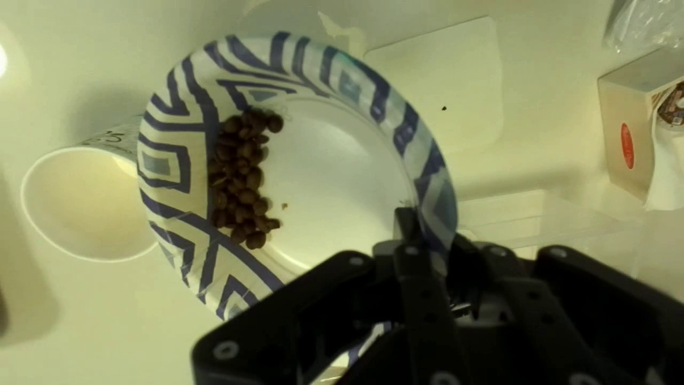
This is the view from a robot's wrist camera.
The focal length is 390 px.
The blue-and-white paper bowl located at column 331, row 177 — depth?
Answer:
7.5 inches
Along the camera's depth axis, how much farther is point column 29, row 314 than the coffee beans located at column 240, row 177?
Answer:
9.1 inches
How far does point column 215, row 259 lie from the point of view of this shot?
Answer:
7.9 inches
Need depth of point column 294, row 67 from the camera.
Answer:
5.2 inches
